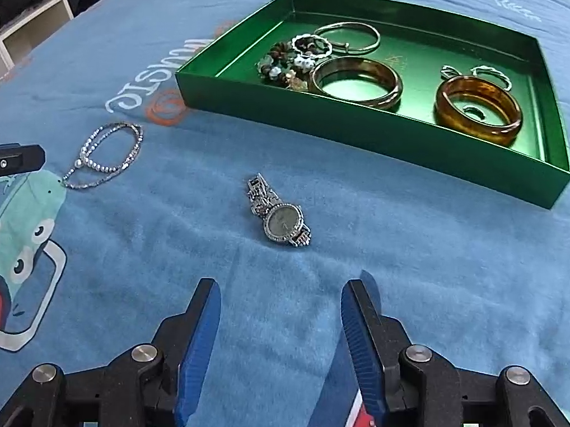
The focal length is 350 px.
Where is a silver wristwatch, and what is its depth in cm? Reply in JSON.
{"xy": [283, 220], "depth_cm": 19.3}
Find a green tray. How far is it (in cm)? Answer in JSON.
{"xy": [420, 38], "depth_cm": 32.5}
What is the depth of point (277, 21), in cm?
36.8
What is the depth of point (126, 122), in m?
0.285
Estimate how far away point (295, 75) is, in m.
0.284
